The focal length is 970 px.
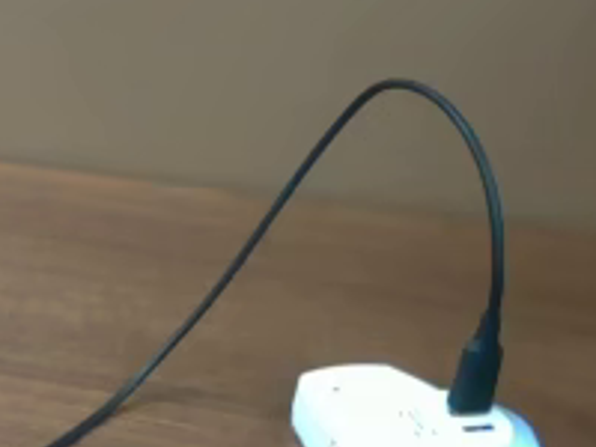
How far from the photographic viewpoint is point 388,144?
0.626 metres

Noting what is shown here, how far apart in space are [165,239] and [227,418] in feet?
0.530

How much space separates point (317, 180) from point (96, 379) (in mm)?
254

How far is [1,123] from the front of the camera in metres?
0.614

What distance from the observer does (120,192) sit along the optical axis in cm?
60.3

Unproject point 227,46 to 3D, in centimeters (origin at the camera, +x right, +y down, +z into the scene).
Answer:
(-4.5, -10.9, 59.5)

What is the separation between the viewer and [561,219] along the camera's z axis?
65.2 centimetres

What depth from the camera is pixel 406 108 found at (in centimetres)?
61.7

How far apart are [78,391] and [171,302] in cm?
9.1

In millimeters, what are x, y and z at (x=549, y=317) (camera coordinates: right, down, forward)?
(130, 49, 542)

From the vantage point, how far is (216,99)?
2.002 feet

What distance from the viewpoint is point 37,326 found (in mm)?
454

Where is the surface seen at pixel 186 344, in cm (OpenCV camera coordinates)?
(-5.5, 5.8, 46.2)

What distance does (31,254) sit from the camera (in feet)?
1.689

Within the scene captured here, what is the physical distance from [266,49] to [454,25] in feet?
0.366

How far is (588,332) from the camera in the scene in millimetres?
531
